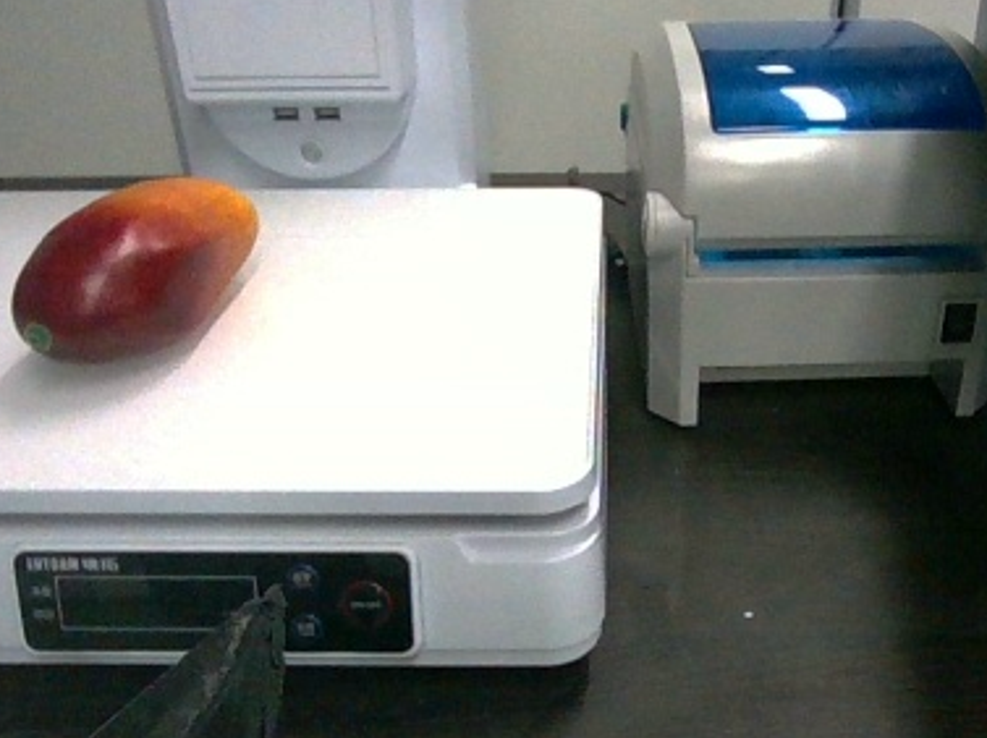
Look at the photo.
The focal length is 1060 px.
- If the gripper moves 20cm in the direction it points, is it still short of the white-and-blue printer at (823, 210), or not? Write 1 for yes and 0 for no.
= 1
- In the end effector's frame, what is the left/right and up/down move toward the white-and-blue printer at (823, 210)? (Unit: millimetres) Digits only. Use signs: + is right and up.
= (+84, -99)
